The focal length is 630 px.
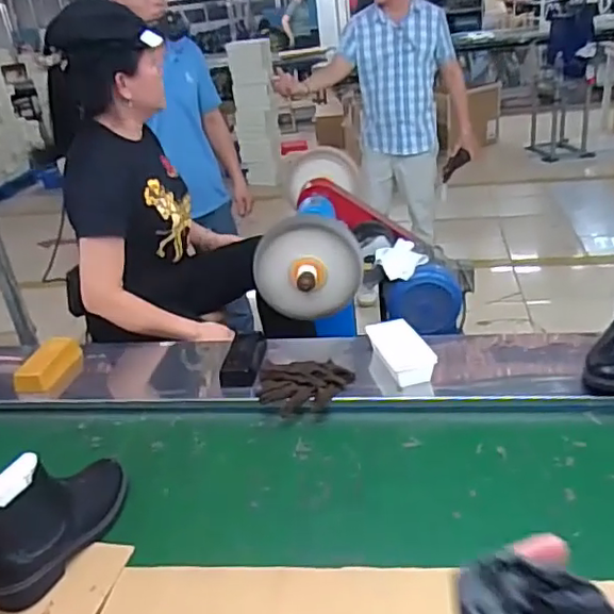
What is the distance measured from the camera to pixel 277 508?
965mm

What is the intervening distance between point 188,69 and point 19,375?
1418 mm

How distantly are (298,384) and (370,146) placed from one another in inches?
75.44

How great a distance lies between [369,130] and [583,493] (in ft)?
7.240

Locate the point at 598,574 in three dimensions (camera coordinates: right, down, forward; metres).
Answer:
(0.368, 0.338, 0.794)

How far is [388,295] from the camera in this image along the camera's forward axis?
73.26 inches

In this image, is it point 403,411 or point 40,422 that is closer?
point 403,411

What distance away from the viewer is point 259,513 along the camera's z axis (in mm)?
964

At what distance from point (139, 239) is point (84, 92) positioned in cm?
34.1

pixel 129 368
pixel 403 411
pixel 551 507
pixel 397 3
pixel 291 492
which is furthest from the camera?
pixel 397 3

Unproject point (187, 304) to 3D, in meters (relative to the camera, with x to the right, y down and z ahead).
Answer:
(-0.314, -0.005, 1.676)

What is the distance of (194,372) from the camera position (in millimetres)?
1656

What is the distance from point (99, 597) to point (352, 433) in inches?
17.78

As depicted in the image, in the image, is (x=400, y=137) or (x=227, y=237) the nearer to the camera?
(x=227, y=237)

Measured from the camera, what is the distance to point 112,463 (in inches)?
39.83

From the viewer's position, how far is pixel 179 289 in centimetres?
164.8

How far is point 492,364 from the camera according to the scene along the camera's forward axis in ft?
3.967

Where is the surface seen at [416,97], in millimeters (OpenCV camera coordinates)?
(477, -911, 2758)

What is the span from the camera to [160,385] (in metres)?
1.604

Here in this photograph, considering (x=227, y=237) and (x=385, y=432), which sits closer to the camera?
(x=385, y=432)

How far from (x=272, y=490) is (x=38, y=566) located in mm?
345

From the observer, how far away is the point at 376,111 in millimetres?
2801

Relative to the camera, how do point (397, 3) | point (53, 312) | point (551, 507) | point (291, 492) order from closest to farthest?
1. point (551, 507)
2. point (291, 492)
3. point (53, 312)
4. point (397, 3)
